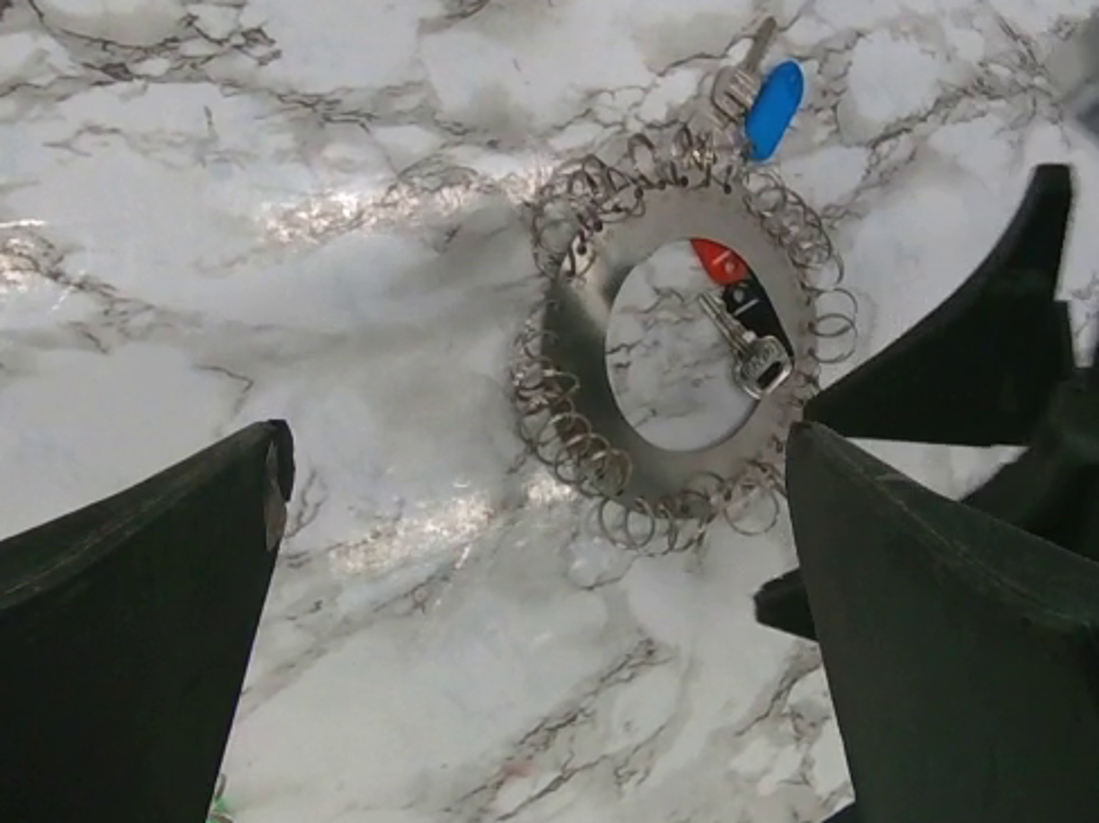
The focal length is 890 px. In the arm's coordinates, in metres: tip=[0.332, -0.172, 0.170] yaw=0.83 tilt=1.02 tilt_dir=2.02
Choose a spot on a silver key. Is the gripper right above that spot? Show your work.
Silver key: pixel (763, 364)
Where the gripper would land: (303, 406)
Gap right in the picture ≈ 0.190 m
Gap up in the picture ≈ 0.012 m
Picture right, in the arm's axes = (cos(yaw), sin(yaw)) = (cos(0.83), sin(0.83)) = (0.675, 0.738)
Picture up, in the arm's axes = (-sin(yaw), cos(yaw)) = (-0.738, 0.675)
Move = gap right * picture right + gap up * picture up = 0.190 * (0.675, 0.738) + 0.012 * (-0.738, 0.675) = (0.119, 0.148) m
Goal = tip + move = (0.332, -0.172) + (0.119, 0.148) = (0.451, -0.024) m
Distance to move = sqrt(0.119^2 + 0.148^2) = 0.190 m
Lined up (within 0.02 m)? 0.190 >= 0.02, so no
